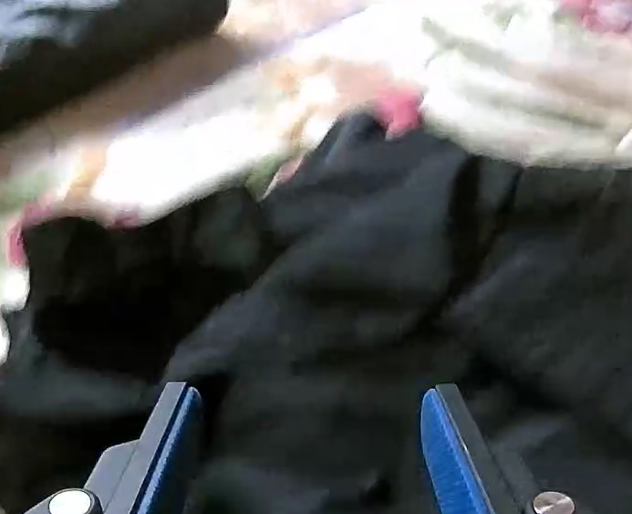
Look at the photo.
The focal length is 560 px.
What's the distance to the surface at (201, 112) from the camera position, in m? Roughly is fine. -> 0.41 m
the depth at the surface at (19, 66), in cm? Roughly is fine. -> 41 cm
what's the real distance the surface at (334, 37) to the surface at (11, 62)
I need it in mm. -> 279 mm
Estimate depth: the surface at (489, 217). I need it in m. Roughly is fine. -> 0.26 m
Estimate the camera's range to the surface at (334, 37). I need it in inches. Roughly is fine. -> 20 in
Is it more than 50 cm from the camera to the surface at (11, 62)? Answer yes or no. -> No
